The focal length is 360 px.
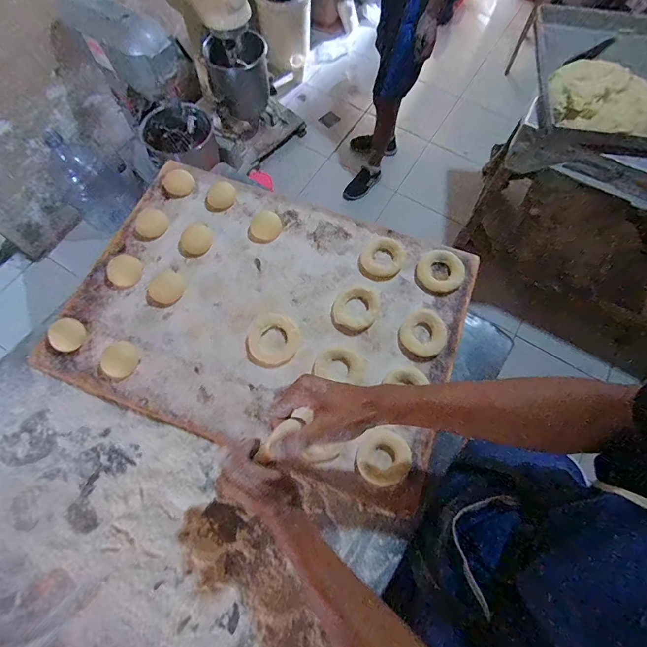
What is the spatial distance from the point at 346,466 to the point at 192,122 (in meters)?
1.59

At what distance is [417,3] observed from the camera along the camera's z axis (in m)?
1.17

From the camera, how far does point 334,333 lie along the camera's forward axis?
553 mm

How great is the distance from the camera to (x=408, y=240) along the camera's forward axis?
61.3 centimetres

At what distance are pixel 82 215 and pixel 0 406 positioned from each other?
1.42m

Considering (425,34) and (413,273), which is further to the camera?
(425,34)

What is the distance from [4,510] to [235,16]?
174.1 centimetres

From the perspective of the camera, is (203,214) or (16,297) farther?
(16,297)

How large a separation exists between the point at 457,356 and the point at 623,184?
3.063ft

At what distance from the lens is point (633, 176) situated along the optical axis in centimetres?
98.2

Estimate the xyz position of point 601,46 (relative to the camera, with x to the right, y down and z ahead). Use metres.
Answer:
(0.881, -0.876, 1.127)

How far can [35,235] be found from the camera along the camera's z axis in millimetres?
1563

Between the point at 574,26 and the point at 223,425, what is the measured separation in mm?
1581

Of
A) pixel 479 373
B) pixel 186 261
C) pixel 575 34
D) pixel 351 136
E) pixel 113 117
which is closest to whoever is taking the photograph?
pixel 479 373

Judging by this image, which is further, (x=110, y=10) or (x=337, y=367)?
(x=110, y=10)

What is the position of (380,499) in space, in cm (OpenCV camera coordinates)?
(7.7, 23.7, 48.1)

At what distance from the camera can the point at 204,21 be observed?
1.38 meters

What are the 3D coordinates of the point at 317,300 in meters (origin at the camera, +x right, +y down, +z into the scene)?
(-0.010, -0.037, 0.578)

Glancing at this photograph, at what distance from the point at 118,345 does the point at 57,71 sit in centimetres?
149.6

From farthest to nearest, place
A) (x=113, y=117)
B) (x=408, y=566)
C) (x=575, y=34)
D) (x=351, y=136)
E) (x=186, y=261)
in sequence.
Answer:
(x=351, y=136) → (x=113, y=117) → (x=575, y=34) → (x=186, y=261) → (x=408, y=566)

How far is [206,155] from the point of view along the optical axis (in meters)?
1.61

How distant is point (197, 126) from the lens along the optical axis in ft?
5.04

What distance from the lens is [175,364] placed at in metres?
0.54
